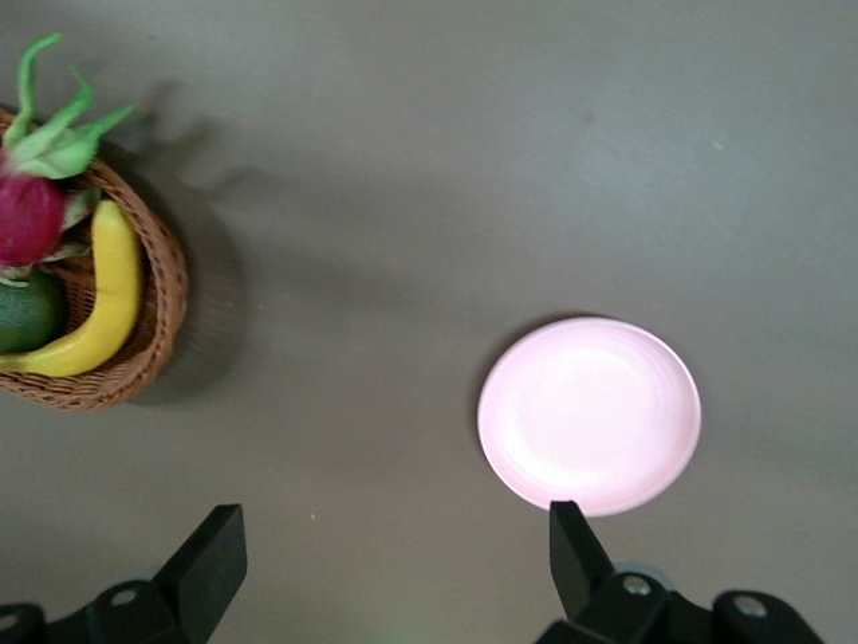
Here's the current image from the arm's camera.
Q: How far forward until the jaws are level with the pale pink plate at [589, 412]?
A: Close to 0.315 m.
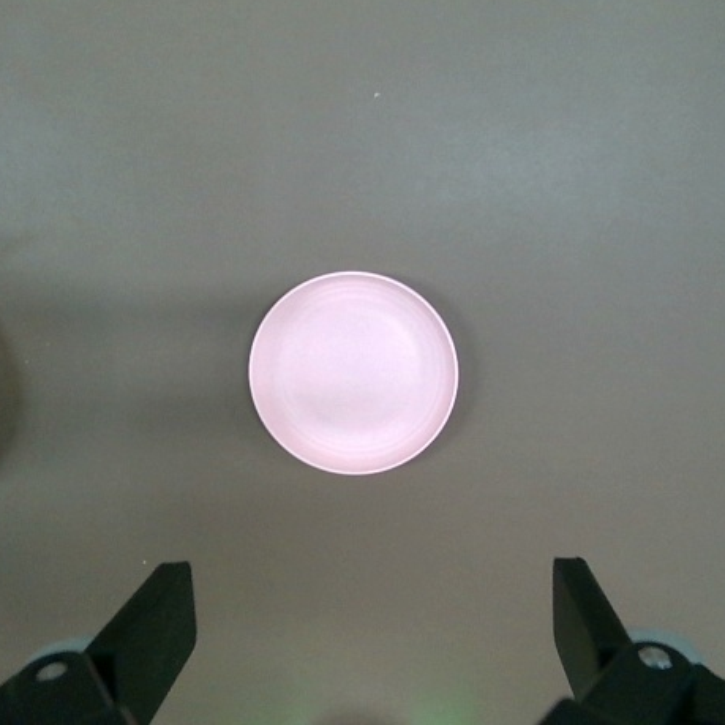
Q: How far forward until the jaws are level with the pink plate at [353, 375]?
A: Close to 0.431 m.
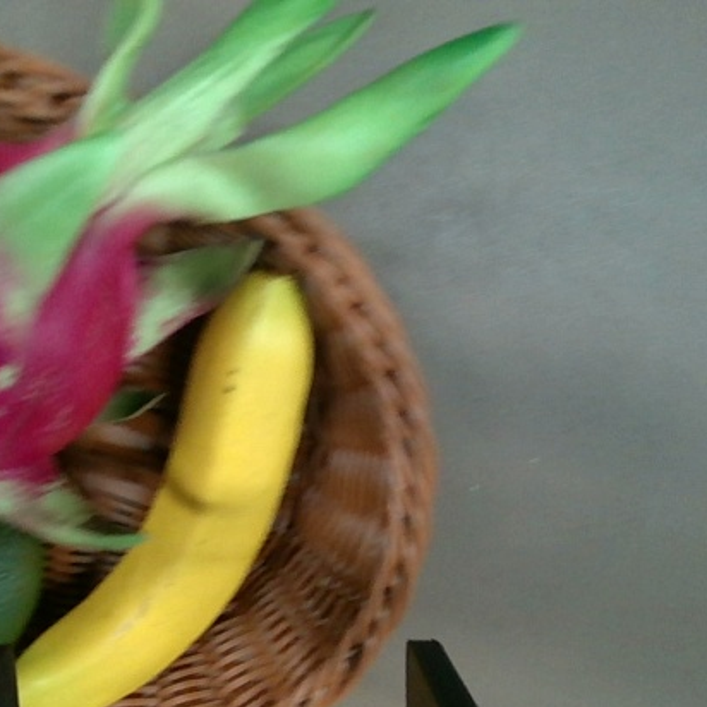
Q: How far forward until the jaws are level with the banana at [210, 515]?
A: Close to 0.067 m.
